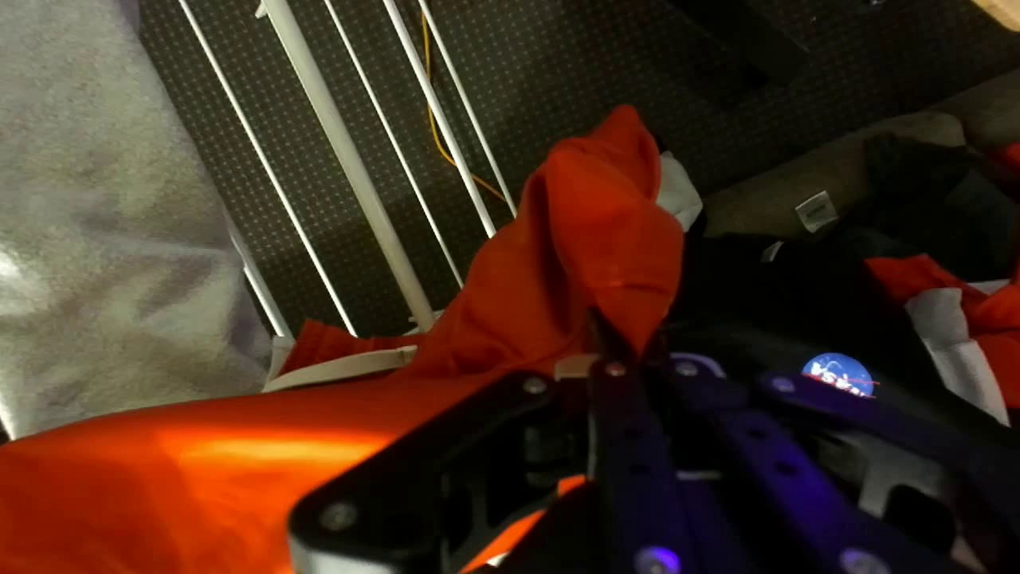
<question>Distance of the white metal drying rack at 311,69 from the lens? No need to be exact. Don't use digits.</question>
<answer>twenty-seven centimetres</answer>
